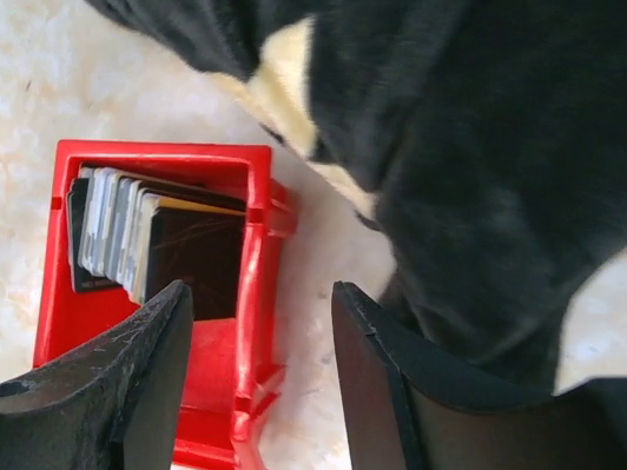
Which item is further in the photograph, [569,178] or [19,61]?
[19,61]

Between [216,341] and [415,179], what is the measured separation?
0.19 metres

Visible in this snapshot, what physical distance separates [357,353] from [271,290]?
0.18m

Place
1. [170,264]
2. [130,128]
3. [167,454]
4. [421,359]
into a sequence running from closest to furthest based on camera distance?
1. [421,359]
2. [167,454]
3. [170,264]
4. [130,128]

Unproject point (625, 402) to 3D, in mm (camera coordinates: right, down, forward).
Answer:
(21, 11, 35)

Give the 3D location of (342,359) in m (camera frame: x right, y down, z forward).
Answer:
(0.007, 0.032, 0.133)

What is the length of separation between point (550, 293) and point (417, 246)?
5.7 cm

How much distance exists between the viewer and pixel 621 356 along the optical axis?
11.20 inches

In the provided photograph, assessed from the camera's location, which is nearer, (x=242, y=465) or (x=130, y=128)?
(x=242, y=465)

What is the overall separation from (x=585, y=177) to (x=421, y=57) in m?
0.07

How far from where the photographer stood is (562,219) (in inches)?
7.08

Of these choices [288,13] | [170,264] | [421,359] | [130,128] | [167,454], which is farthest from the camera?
[130,128]

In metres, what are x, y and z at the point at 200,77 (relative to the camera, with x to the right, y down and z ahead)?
(-0.076, -0.106, 0.335)

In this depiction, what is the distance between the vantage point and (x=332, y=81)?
0.558 ft

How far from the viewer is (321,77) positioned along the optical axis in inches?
6.77

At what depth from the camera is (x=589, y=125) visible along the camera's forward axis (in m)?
0.16

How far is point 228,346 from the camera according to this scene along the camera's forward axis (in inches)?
12.47

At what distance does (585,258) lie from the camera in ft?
0.63

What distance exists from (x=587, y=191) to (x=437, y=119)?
0.06m

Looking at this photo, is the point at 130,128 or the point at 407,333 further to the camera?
the point at 130,128

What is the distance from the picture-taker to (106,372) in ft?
0.26

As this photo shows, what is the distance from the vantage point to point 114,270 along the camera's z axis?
258 mm

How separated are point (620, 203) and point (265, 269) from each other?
0.15 meters
